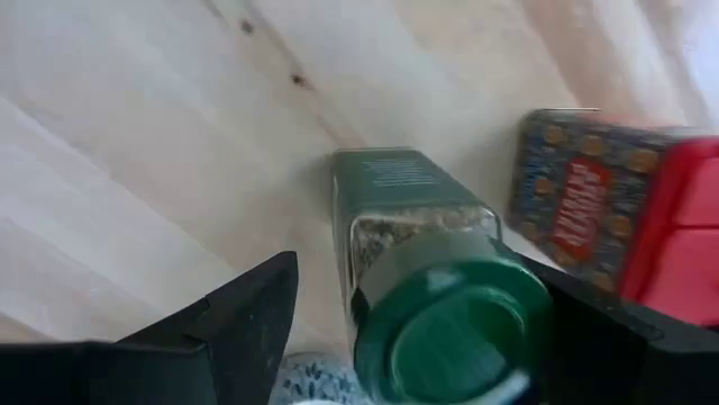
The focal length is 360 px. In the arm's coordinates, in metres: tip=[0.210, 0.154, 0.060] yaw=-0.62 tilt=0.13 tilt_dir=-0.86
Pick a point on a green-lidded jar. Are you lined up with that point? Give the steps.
Green-lidded jar: pixel (433, 282)
Spot straight below the gripper: (402, 266)
Gap right in the picture ~ -0.003 m
Gap up in the picture ~ 0.020 m (measured in the arm's xy plane; from this camera angle, the point appears below the landing spot)
Picture right, in the arm's axes = (cos(yaw), sin(yaw)) = (cos(-0.62), sin(-0.62)) = (0.814, -0.581)
Picture up, in the arm's axes = (-sin(yaw), cos(yaw)) = (0.581, 0.814)
Move = gap right * picture right + gap up * picture up = -0.003 * (0.814, -0.581) + 0.020 * (0.581, 0.814) = (0.009, 0.018) m
Goal = tip + move = (0.210, 0.154) + (0.009, 0.018) = (0.219, 0.172) m
Distance to move = sqrt(0.009**2 + 0.018**2) = 0.02012 m
Lined up (within 0.02 m)? 0.02012 >= 0.02, so no
